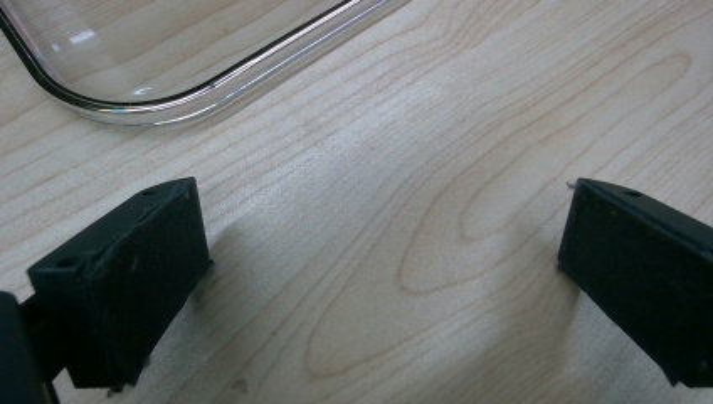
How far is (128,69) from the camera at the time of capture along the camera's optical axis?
115mm

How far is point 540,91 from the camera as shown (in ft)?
0.381

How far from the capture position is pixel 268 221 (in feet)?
0.325

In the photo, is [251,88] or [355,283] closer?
[355,283]

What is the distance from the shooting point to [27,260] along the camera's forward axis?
9.4 centimetres

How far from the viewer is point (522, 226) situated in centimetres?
9.9

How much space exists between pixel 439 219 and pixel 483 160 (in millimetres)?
23

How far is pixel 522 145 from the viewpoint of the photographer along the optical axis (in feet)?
0.357

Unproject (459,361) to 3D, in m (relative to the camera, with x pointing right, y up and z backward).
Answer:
(0.025, -0.038, -0.087)

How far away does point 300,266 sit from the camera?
0.310 ft

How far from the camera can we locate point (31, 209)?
99 mm

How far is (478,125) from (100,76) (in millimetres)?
119

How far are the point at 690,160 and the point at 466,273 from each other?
78 mm

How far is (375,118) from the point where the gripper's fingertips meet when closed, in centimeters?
2.1

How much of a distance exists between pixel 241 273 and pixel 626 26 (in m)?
0.152

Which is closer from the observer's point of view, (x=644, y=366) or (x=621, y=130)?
(x=644, y=366)

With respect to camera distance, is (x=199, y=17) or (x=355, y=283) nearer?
(x=355, y=283)

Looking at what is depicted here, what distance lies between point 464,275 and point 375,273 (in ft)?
0.076

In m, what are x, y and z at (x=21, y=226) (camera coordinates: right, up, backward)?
(-0.090, -0.006, -0.097)

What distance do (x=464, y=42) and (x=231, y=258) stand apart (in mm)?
102

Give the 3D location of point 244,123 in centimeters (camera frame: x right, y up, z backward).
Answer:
(-3.4, 2.4, -11.0)

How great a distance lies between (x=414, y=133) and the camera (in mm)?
110

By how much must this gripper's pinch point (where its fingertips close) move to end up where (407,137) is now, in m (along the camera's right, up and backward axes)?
(0.011, 0.015, -0.001)

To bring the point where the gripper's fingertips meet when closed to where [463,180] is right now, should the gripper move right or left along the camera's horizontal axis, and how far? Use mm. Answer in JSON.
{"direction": "right", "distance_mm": 26}

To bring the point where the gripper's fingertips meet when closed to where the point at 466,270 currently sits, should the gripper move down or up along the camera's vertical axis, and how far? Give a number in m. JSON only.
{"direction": "down", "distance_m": 0.022}
